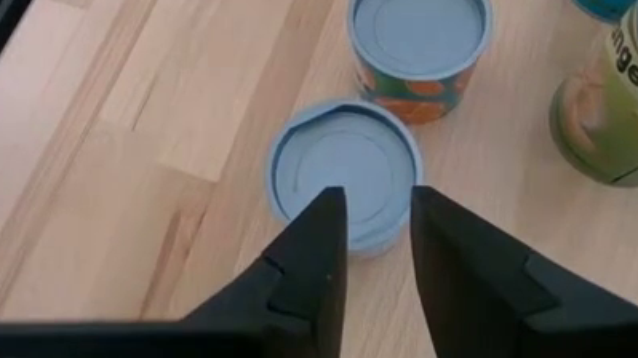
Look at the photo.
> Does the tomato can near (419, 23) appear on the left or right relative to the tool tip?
right
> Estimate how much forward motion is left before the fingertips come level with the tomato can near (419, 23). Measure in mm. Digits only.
147
